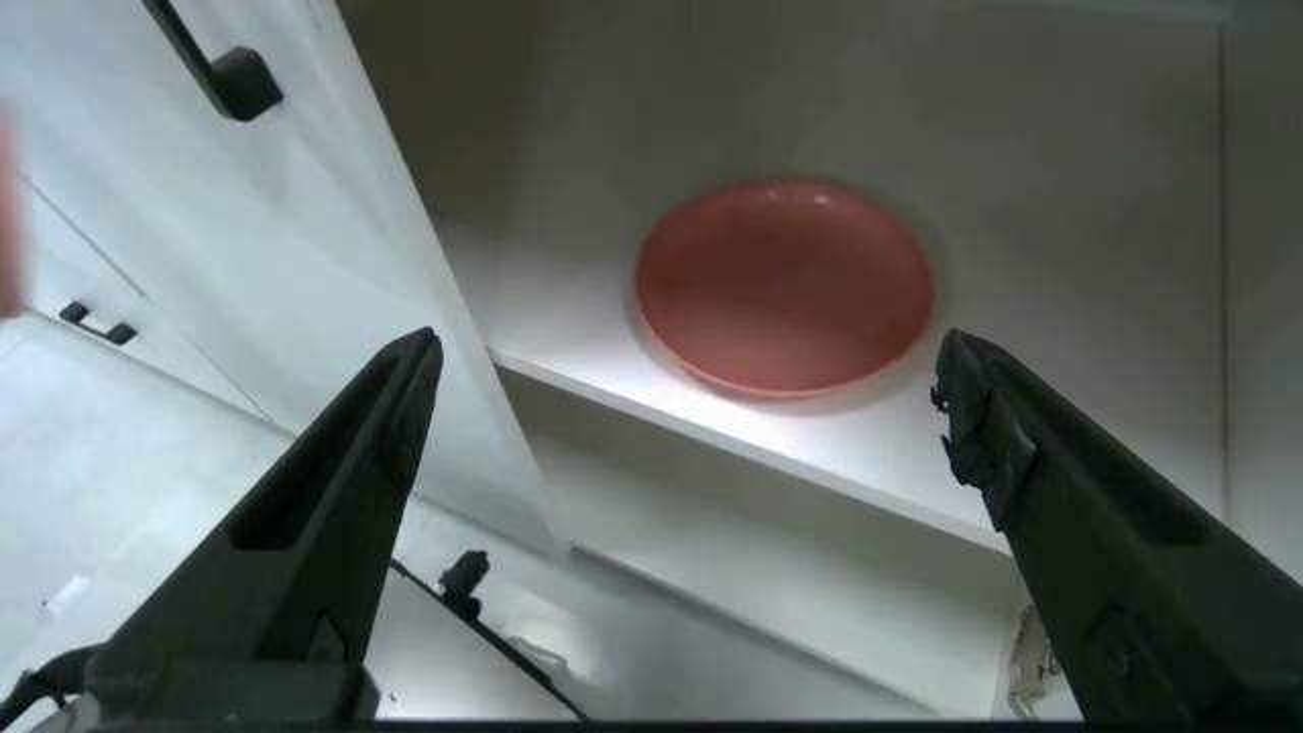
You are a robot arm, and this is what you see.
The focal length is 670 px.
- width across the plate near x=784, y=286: 16 centimetres.
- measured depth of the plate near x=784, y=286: 38 centimetres.
